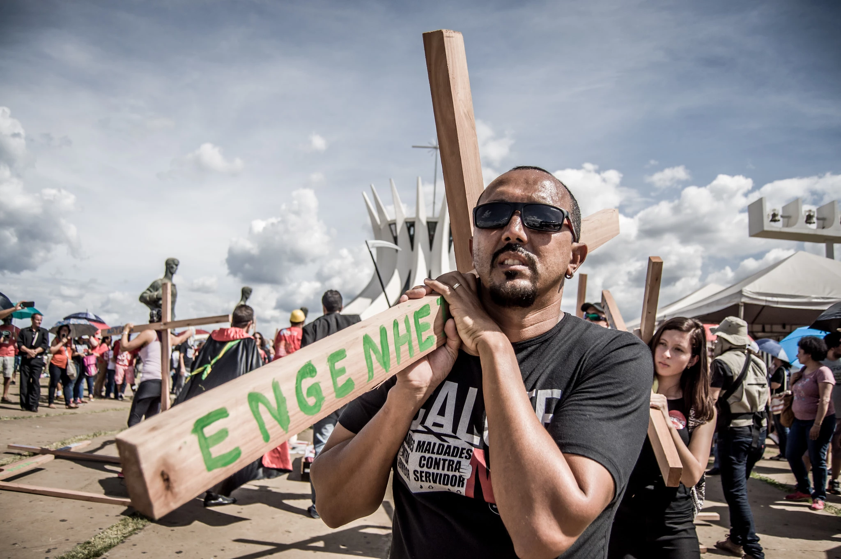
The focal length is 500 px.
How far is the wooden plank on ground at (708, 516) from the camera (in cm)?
494.5
